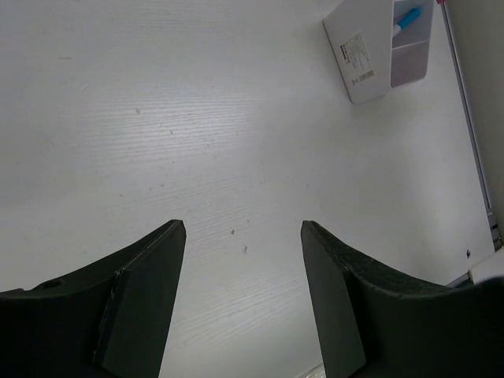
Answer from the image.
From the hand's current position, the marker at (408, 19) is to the right.
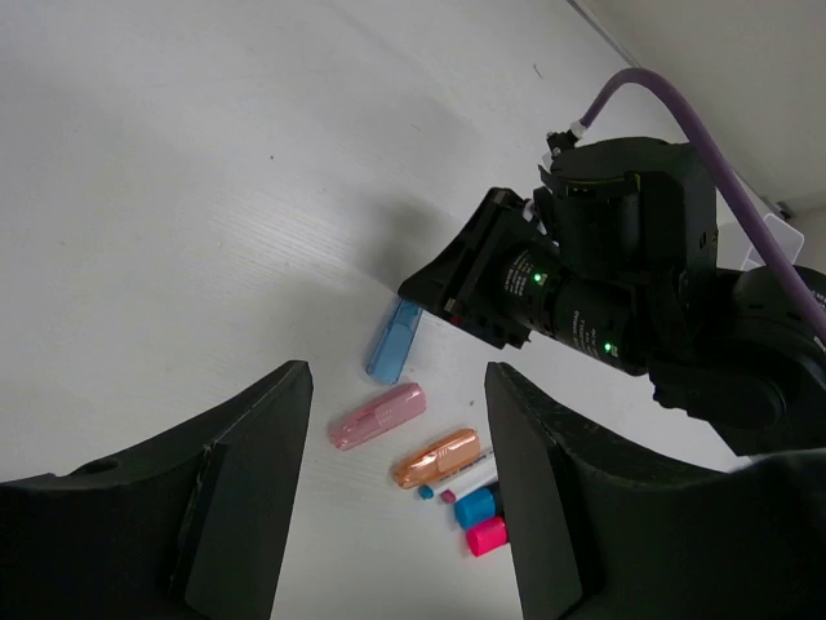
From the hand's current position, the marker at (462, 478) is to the right.
